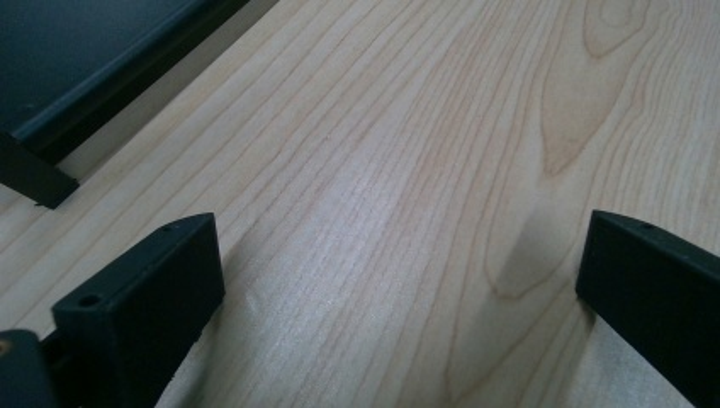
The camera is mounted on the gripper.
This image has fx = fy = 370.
Give me the depth of pixel (14, 133). No need to be exact. Spell it out.
=> eight centimetres
What is the distance between the camera and pixel (454, 102)? No need to be exact. Spell it out.
=> ten centimetres
What distance is pixel (135, 43) from the camera at? No need to be exact. Spell it out.
=> nine centimetres
Distance of pixel (556, 386) from the lens? No need to be exact. Spell it out.
=> seven centimetres
Camera-to-pixel (596, 303) range? No need to be exact. Spell it out.
=> seven centimetres
